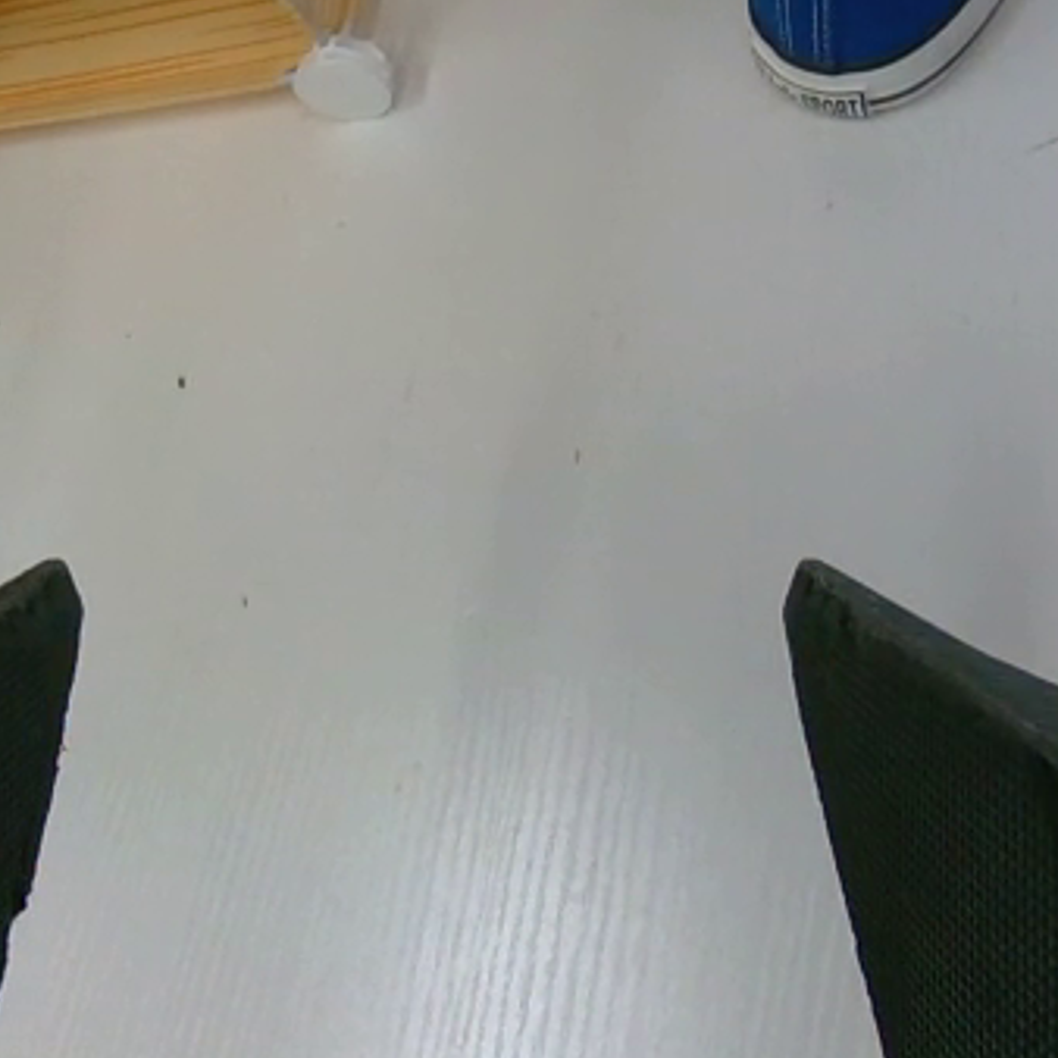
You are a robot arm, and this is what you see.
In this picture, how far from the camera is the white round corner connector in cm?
43.7 cm
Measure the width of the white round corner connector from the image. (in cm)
3.6 cm
